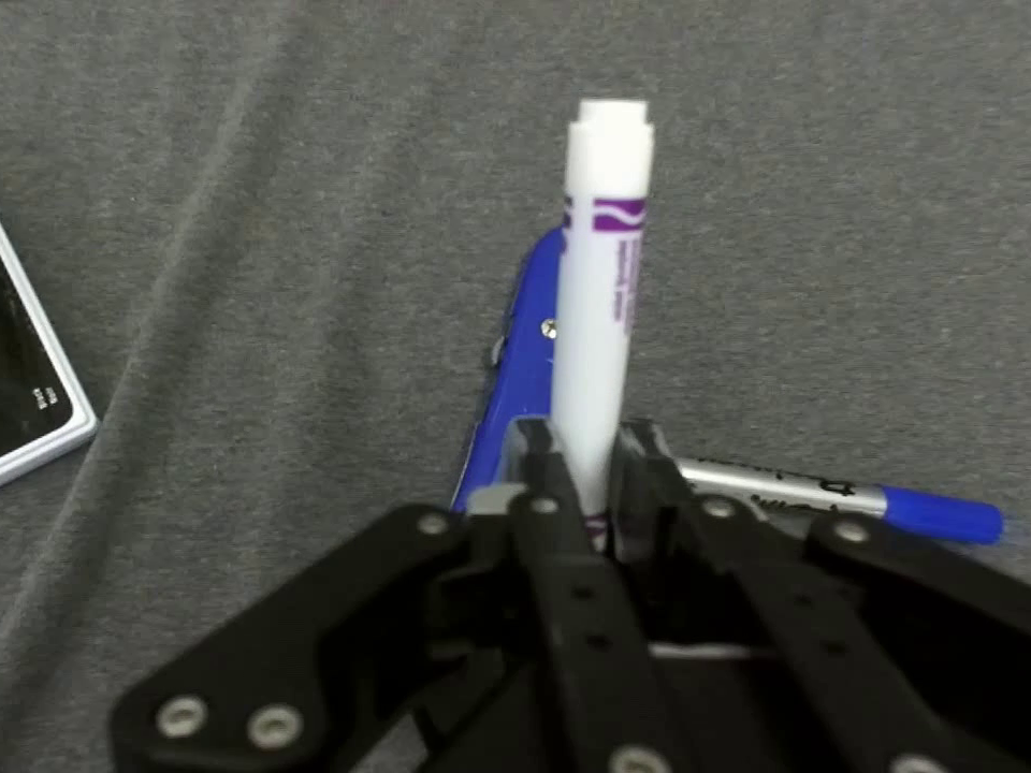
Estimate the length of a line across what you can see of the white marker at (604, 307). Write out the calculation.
Actual span: about 1.5 cm
Edges: (557, 304), (633, 310)
Apparent span = sqrt((633 - 557)^2 + (310 - 304)^2) = 76 px
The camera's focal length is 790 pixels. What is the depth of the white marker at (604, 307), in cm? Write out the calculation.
Depth = focal length * actual span / apparent span = 790 * 1.5 / 76 = 15.6 cm
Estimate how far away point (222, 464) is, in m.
0.292
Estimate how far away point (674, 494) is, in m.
0.137
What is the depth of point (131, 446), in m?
0.285
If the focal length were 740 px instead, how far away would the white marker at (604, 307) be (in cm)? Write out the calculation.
Depth = focal length * actual span / apparent span = 740 * 1.5 / 76 = 14.6 cm
